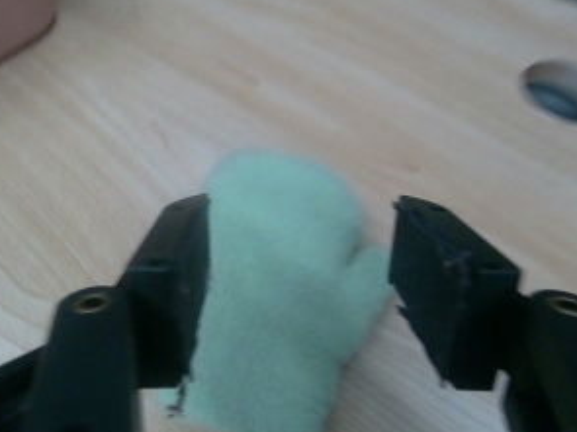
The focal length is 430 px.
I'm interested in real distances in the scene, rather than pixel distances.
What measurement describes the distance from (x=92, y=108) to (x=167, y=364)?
19.2 cm

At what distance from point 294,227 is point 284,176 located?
0.087 ft

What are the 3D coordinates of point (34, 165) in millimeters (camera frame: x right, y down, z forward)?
(-126, -25, 201)

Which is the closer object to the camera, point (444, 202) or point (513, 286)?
point (513, 286)

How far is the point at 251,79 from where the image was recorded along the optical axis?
239 mm

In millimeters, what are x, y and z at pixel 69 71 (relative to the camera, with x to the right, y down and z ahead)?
(-126, -83, 234)

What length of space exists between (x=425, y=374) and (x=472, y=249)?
0.356 feet

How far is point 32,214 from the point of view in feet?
0.618

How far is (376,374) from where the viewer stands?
0.166 m

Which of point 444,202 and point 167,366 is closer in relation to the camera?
point 167,366

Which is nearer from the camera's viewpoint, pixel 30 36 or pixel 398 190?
pixel 398 190

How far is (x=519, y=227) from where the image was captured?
0.203 m

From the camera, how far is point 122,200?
195 millimetres

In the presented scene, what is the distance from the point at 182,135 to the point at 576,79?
227 mm

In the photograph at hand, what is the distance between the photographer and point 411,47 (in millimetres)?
260

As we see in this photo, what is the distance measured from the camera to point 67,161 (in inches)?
8.02

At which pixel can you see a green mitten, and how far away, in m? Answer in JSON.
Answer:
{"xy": [286, 300], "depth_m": 0.154}

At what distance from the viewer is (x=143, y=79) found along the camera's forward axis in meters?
0.234
